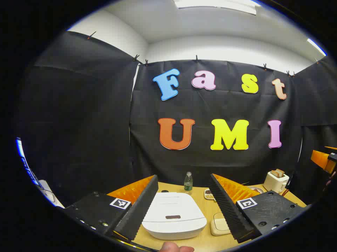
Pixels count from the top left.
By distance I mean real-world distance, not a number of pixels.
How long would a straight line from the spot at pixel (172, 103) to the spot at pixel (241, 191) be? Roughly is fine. 95 centimeters.
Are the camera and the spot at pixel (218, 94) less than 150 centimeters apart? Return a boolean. True
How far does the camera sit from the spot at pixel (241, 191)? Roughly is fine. 6 centimeters.
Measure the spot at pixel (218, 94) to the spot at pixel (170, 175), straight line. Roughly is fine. 92 centimeters.
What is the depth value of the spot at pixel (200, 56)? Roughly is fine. 106 centimeters.
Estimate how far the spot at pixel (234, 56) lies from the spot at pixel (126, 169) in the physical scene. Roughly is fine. 187 centimeters.
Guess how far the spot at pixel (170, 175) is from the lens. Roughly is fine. 89 centimeters.
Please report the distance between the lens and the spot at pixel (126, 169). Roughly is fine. 90 centimeters.
